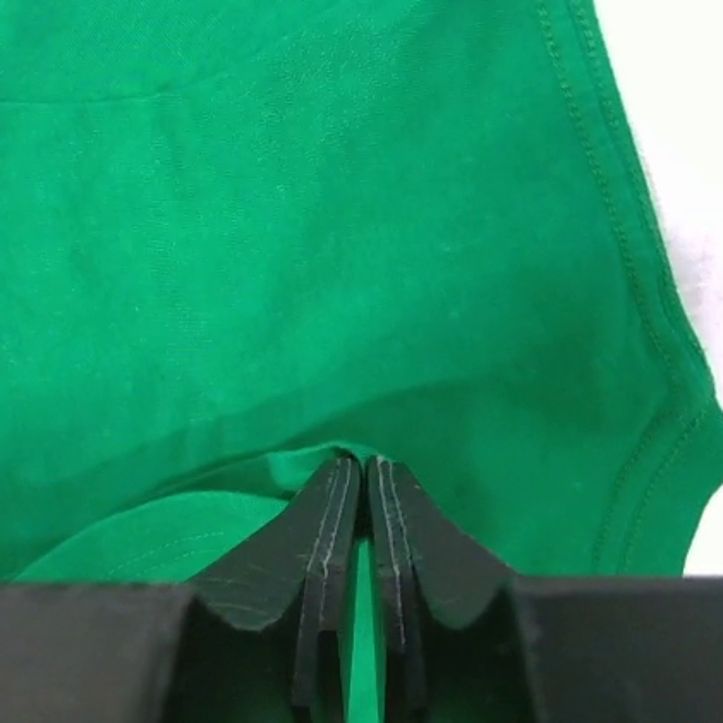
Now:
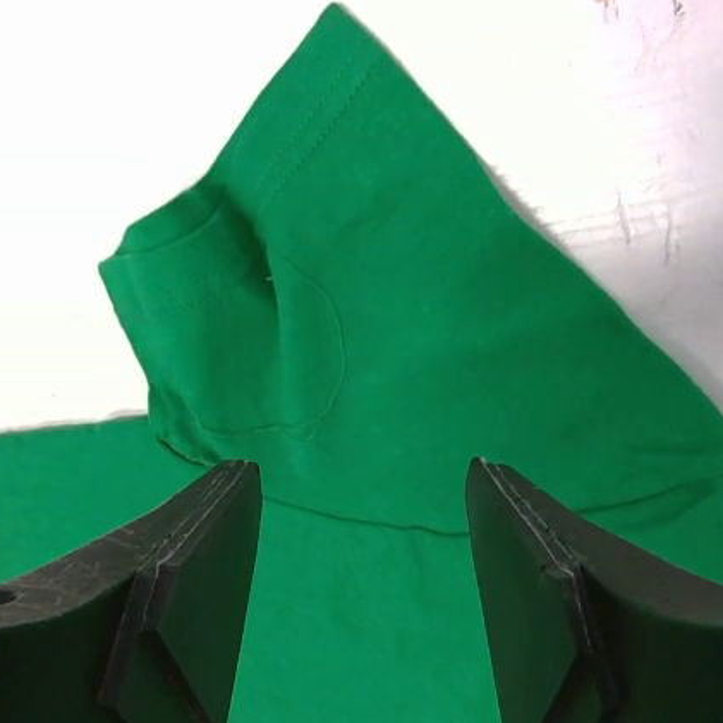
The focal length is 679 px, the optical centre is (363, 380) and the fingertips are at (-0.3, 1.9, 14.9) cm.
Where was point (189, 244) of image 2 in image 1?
out of view
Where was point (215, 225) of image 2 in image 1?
out of view
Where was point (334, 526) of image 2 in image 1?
[57, 114]
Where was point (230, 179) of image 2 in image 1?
out of view
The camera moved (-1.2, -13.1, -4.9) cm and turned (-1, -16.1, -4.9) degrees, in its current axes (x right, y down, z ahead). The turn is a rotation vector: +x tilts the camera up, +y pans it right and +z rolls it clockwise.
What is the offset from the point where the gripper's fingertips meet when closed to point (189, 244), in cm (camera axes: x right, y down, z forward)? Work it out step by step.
Same point in image 1: out of view, so can't triangulate
Depth by eye ≈ 22.1 cm
Right of the camera = (x − centre x) × depth ÷ focal length = (189 − 363) × 22.1 ÷ 679 = -5.7 cm
Down from the camera = (y − centre y) × depth ÷ focal length = (244 − 380) × 22.1 ÷ 679 = -4.4 cm
Offset = (right, down, depth) − fingertips = (-5.7, -4.4, 22.1) − (-0.3, 1.9, 14.9) = (-5.4, -6.3, 7.2) cm
Is that point where the fingertips would close? no
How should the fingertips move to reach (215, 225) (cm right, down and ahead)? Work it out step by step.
Same point in image 1: out of view, so can't triangulate
Depth by eye ≈ 22.2 cm
Right of the camera = (x − centre x) × depth ÷ focal length = (215 − 363) × 22.2 ÷ 679 = -4.8 cm
Down from the camera = (y − centre y) × depth ÷ focal length = (225 − 380) × 22.2 ÷ 679 = -5.1 cm
Offset = (right, down, depth) − fingertips = (-4.8, -5.1, 22.2) − (-0.3, 1.9, 14.9) = (-4.5, -7.0, 7.3) cm
Is that point where the fingertips would close? no
